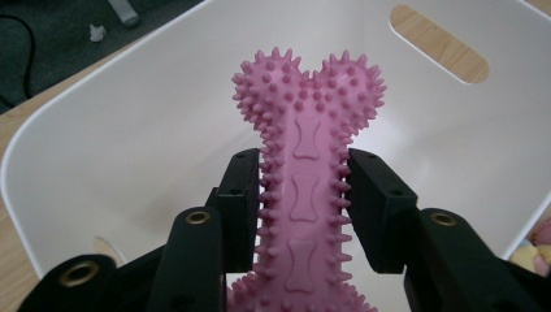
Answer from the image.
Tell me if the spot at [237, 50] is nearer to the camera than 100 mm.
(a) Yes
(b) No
b
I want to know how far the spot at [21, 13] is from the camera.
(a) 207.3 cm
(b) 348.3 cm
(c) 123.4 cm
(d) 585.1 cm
c
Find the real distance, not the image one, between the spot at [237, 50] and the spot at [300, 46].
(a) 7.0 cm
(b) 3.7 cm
a
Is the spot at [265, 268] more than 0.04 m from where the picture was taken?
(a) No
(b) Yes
b
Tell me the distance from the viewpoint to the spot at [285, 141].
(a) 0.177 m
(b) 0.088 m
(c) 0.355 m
b
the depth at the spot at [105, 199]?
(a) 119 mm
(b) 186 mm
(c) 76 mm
b
